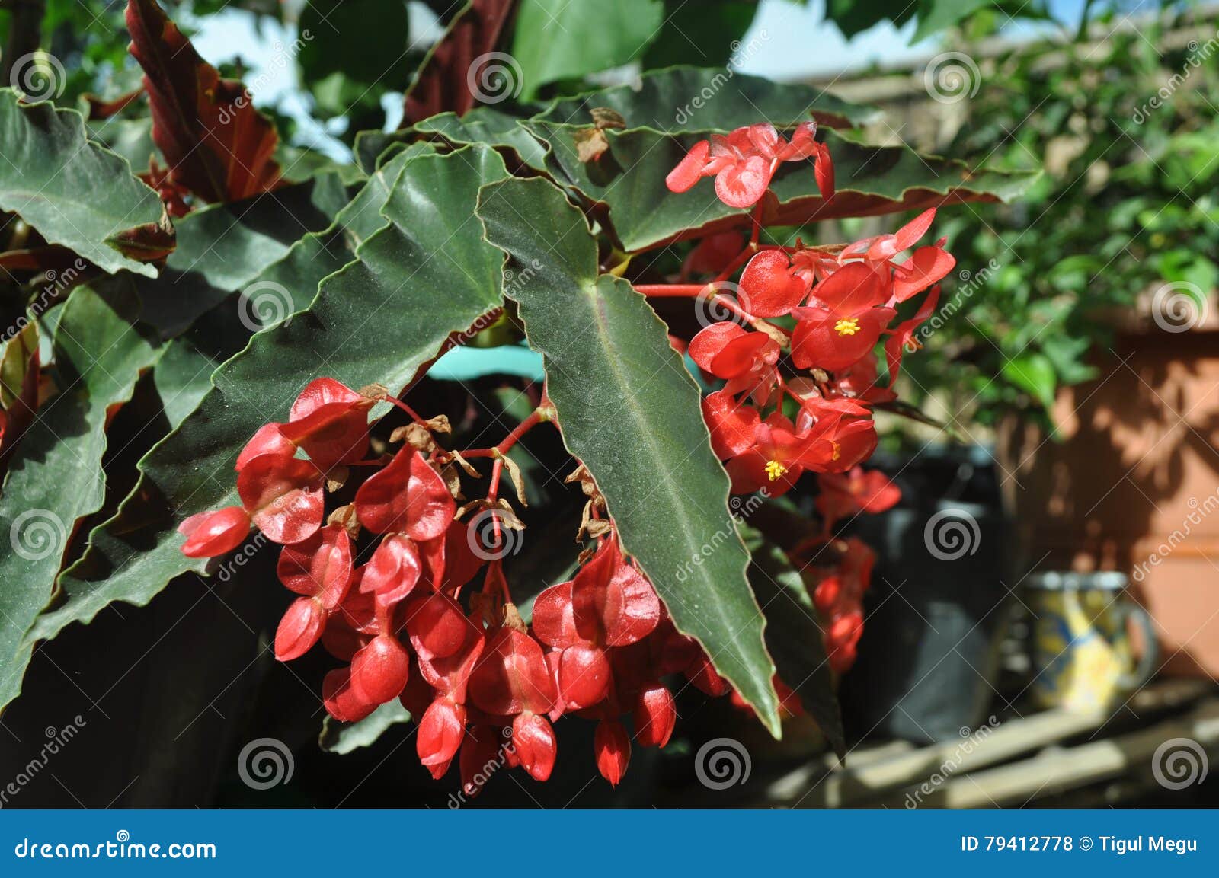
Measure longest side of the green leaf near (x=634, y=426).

About 6.2 inches.

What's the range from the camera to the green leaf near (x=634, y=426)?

About 14.6 inches.

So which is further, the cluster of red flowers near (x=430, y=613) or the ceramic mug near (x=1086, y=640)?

The ceramic mug.

